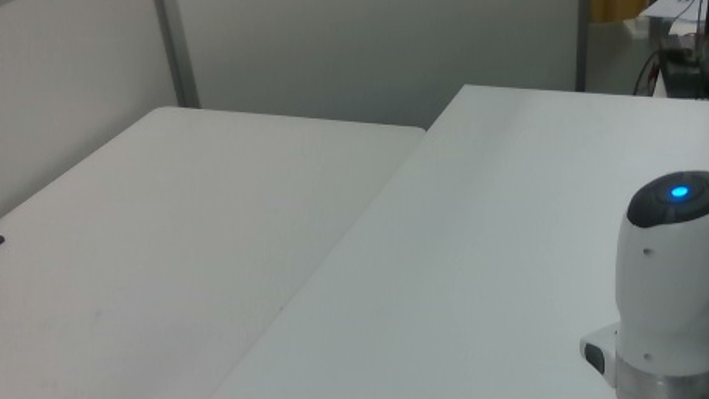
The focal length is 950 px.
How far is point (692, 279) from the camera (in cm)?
65.5
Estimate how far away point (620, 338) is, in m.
0.728
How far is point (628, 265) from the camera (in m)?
0.677
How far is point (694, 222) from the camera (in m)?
0.640
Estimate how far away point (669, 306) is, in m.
0.669
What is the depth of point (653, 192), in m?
0.673
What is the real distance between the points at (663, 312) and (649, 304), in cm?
1.1
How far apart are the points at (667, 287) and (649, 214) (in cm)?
5.2
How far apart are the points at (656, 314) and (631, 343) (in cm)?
4.4
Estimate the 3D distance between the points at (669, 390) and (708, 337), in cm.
5.0
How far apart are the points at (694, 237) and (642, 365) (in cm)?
11.4
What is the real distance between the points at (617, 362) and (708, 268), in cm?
11.9
